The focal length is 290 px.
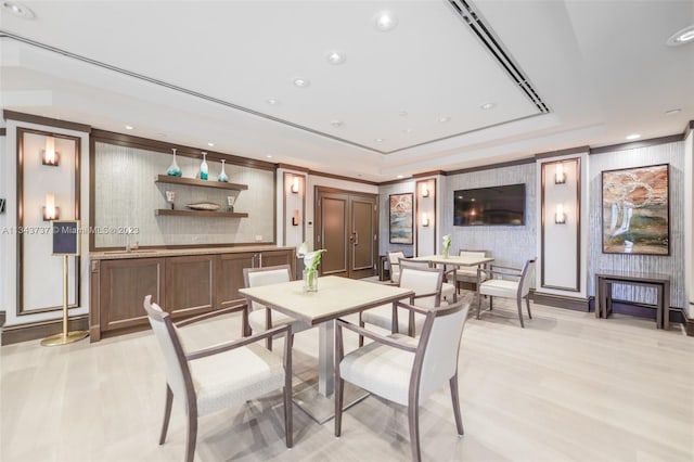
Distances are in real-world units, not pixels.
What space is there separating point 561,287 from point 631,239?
1.20 meters

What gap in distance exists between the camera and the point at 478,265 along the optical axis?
4461mm

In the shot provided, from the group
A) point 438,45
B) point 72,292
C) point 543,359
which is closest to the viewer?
point 438,45

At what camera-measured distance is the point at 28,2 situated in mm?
1961

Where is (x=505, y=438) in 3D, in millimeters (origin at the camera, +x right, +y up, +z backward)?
(1020, -1333, -1862)

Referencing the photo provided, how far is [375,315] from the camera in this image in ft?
9.30

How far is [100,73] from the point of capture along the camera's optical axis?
109 inches

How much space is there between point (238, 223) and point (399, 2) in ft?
14.0

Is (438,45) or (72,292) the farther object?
(72,292)

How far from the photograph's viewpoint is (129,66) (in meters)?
2.71

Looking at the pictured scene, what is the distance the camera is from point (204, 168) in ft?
15.1

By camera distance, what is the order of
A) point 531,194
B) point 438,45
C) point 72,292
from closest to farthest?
point 438,45
point 72,292
point 531,194

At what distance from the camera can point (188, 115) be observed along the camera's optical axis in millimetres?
3762

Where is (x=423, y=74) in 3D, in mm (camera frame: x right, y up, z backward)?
(750, 1537, -2846)

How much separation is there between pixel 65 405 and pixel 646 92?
579cm

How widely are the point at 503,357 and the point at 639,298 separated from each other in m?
3.13

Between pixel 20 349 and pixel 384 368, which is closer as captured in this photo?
pixel 384 368

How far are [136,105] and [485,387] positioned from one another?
4703 mm

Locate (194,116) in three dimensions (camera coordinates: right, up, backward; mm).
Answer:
(-1990, 1494, -3789)

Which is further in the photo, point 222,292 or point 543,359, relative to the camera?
point 222,292

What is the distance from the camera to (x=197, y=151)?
4.69m

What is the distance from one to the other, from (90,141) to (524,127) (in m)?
5.91

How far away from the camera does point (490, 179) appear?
235 inches
